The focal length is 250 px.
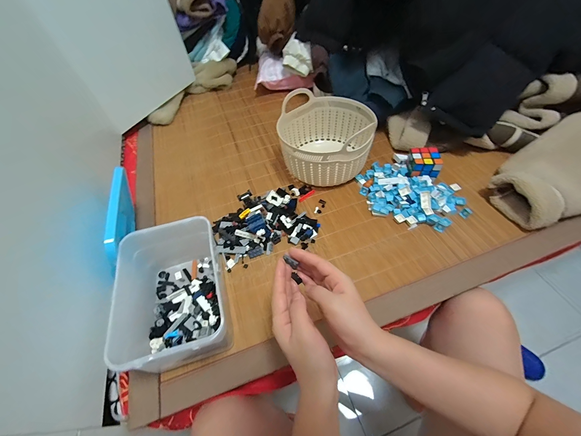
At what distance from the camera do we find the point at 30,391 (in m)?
0.29

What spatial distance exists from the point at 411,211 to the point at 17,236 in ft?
2.35

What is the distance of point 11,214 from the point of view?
1.342 feet

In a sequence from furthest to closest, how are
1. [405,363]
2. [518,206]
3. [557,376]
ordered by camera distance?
[557,376] > [518,206] > [405,363]

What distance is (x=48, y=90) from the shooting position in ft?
1.77

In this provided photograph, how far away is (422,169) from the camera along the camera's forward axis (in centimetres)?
58.0

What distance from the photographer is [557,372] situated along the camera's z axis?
0.88 meters

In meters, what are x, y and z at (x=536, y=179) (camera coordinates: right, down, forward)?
(0.490, -0.078, 0.503)

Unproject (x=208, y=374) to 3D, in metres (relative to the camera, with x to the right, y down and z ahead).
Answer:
(-0.134, 0.256, 0.411)

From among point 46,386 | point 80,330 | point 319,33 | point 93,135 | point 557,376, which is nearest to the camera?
point 46,386

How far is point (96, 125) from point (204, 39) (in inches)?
21.17

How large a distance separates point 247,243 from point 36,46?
23.84 inches

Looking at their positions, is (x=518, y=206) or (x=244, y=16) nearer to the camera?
(x=518, y=206)

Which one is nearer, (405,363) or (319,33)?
(405,363)

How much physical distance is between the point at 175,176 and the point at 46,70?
330 mm

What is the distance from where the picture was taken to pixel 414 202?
1.841 feet

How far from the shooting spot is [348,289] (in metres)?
0.31

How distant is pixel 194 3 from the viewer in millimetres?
810

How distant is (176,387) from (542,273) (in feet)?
3.94

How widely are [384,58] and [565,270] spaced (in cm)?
115.4

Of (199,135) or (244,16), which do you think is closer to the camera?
(199,135)

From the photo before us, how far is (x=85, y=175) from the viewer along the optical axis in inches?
22.77

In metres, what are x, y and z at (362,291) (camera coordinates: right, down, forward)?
(0.134, 0.137, 0.470)
